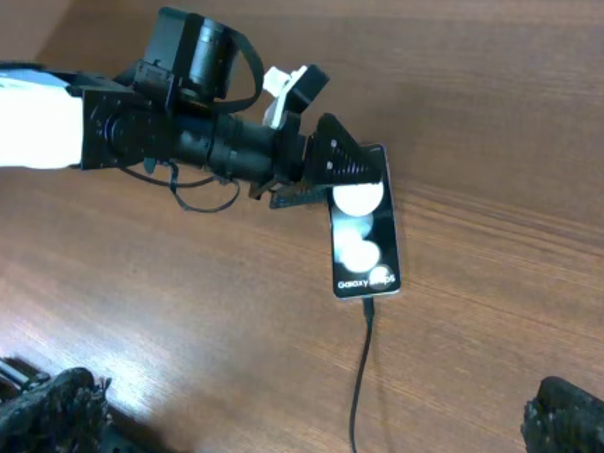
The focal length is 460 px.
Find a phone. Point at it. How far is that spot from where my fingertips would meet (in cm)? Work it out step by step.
Where the fingertips would meet: at (318, 396), depth ~ 9.5 cm
Phone: at (361, 204), depth ~ 48.3 cm
Forward = object depth - fingertip depth = 48.3 - 9.5 = 38.8 cm
Right of the fingertips ~ 4.5 cm
Down from the fingertips ~ -6.1 cm
Distance = sqrt(forward**2 + right**2 + down**2) = sqrt(38.8**2 + 4.5**2 + (-6.1)**2) = 39.5 cm
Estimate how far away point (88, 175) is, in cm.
68.5
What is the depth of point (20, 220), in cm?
69.7
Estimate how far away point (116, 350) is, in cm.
54.3
